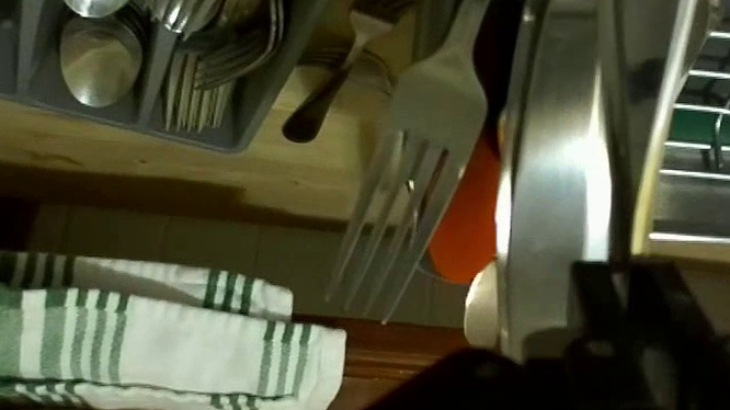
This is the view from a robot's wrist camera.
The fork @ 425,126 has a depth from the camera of 21 cm.
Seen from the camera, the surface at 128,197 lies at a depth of 65 cm.
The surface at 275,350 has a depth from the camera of 51 cm.
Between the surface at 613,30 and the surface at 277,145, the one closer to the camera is the surface at 613,30.
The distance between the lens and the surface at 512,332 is 22 cm.
